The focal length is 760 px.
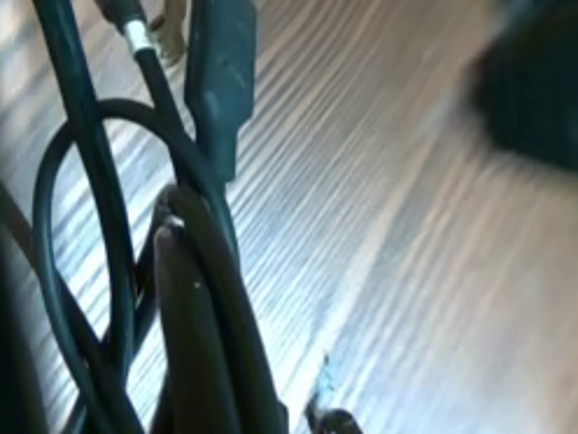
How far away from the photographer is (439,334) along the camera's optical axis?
0.948 ft

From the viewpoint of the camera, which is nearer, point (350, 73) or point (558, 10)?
point (558, 10)

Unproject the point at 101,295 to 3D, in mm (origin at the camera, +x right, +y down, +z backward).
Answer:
(-48, 20, -199)

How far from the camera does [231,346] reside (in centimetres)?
8.7

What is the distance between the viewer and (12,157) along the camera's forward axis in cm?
17.8

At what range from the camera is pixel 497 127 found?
0.104 meters

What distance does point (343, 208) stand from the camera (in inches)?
9.65

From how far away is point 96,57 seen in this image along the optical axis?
184mm

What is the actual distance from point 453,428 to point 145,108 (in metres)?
0.192

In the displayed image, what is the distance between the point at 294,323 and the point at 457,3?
12.1 cm

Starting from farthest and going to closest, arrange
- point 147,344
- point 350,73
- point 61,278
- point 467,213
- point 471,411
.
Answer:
point 471,411
point 467,213
point 350,73
point 147,344
point 61,278

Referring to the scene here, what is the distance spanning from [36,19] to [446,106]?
5.69 inches

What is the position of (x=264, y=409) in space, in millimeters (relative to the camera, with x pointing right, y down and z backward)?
(-3, 21, -83)

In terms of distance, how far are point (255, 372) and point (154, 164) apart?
12.3cm

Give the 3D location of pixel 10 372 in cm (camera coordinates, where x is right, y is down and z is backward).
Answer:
(-6.8, 3.8, -18.9)

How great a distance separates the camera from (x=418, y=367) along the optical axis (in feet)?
0.940

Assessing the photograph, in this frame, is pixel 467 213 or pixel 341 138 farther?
pixel 467 213

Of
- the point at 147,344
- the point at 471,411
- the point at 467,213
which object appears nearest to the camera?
the point at 147,344

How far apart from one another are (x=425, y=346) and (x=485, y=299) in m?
0.036

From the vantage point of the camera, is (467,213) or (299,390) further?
(467,213)

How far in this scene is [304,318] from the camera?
0.806 feet

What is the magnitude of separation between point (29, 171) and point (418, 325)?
0.157 metres

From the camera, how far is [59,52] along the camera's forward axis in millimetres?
170
